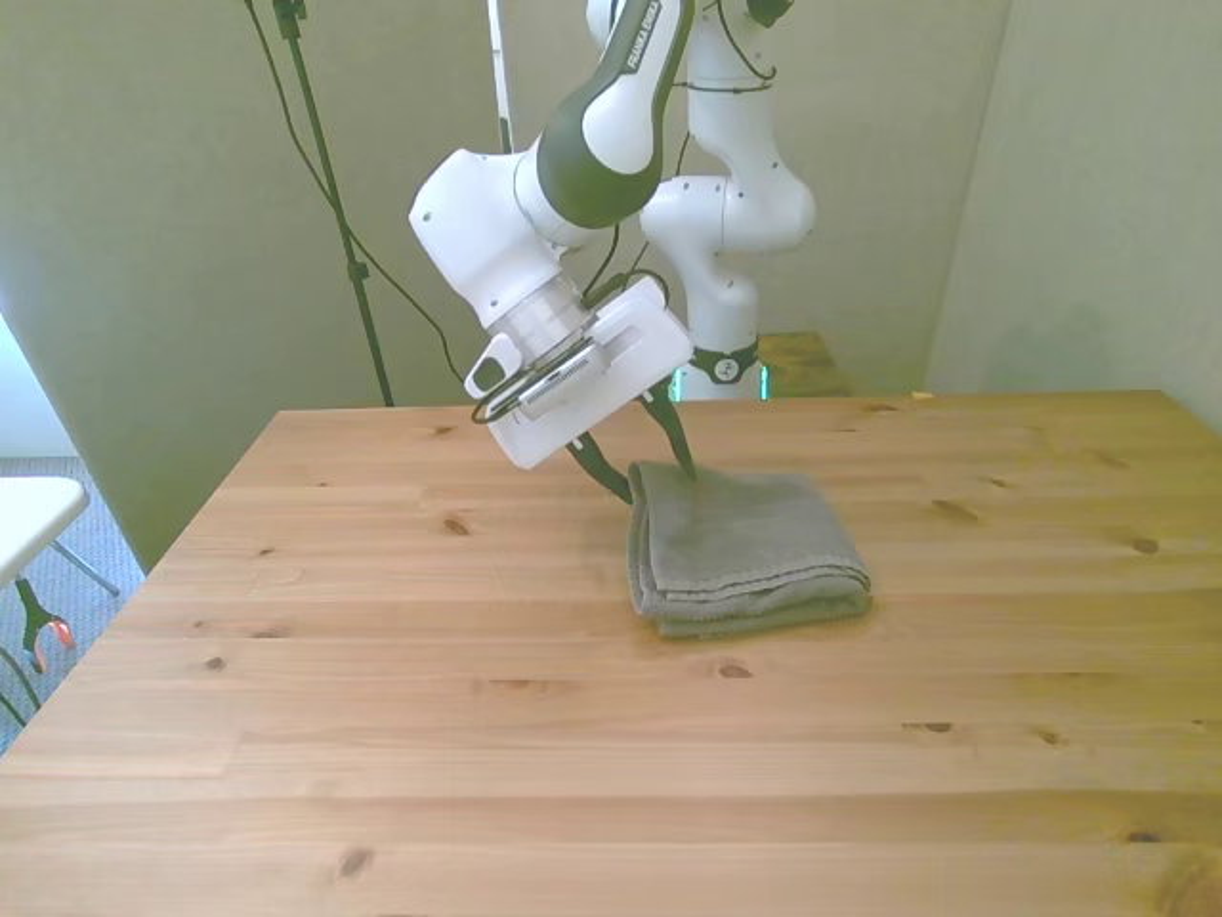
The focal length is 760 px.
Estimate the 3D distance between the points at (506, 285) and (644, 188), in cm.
13.6
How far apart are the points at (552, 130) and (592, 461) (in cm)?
28.5
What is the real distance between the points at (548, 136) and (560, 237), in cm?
9.5
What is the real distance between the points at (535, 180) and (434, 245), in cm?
9.9
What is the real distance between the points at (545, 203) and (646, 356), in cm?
15.1
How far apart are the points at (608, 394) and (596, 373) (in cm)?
2.1
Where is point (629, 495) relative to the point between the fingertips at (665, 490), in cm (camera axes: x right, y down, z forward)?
-3.4, 0.6, 0.4
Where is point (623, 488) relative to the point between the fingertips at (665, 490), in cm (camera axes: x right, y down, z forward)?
-4.0, -0.2, 0.2
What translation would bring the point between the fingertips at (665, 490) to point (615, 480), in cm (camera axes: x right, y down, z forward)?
-4.7, -0.9, -0.5
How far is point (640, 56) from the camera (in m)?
0.60
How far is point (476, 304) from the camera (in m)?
0.64
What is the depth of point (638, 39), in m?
0.61
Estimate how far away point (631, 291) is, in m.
0.65
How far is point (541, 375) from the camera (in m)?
0.67
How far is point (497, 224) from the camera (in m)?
0.61
